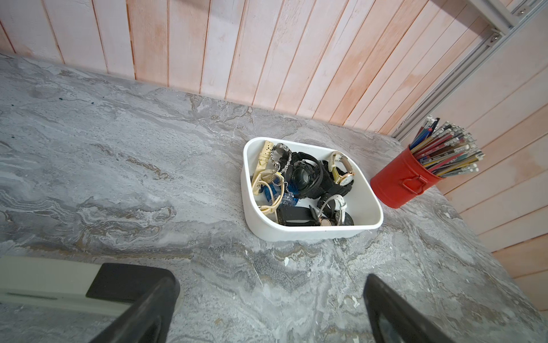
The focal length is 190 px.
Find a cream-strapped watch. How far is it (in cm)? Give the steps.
Pixel: (343, 179)
Edge pixels: (333, 151), (347, 184)
Span in the image = √((347 - 333)² + (184 - 151)²) = 36 px
True span ≈ 6.7 cm
Distance from the camera = focal length · true span / span in the image = 190 · 6.7 / 36 = 35.4 cm
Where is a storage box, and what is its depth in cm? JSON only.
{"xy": [364, 209], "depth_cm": 35.2}
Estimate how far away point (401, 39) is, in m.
0.495
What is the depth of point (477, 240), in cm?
51.7
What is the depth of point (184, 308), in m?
0.208
